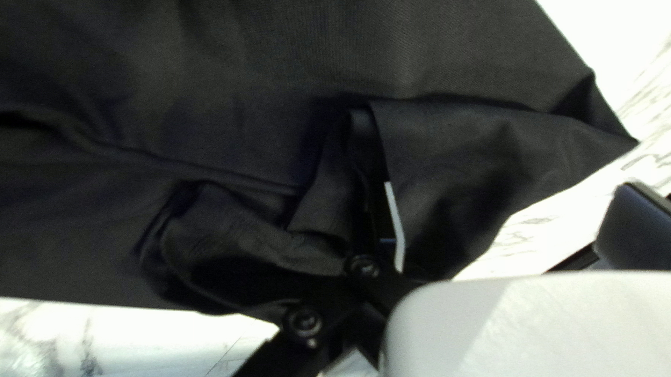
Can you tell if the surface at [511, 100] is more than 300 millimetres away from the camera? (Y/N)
N.
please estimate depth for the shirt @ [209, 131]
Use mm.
It's 134 millimetres away.
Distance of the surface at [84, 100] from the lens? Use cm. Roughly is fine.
Roughly 11 centimetres.
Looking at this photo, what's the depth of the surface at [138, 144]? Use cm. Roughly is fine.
13 centimetres.
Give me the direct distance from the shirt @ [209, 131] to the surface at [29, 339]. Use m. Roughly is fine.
About 0.19 metres, straight-line.
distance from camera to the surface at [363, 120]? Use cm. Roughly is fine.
The camera is 14 centimetres from the surface at [363, 120].
